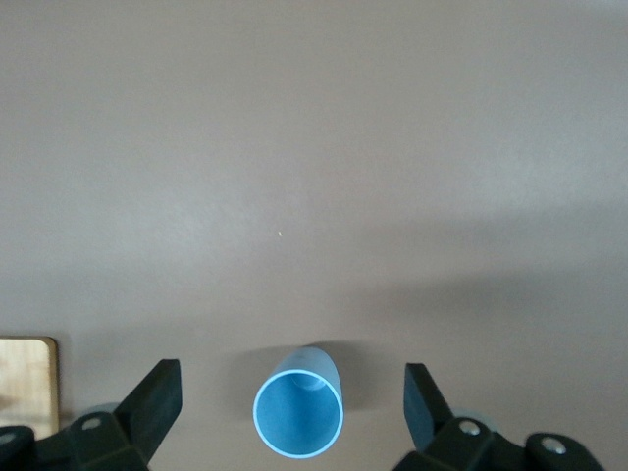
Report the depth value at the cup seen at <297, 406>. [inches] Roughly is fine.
In this image, the depth of the cup seen at <297, 406> is roughly 16 in.
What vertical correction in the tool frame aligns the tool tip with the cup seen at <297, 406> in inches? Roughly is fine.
The gripper's vertical error to the cup seen at <297, 406>, expressed in its own frame, is 5 in down.
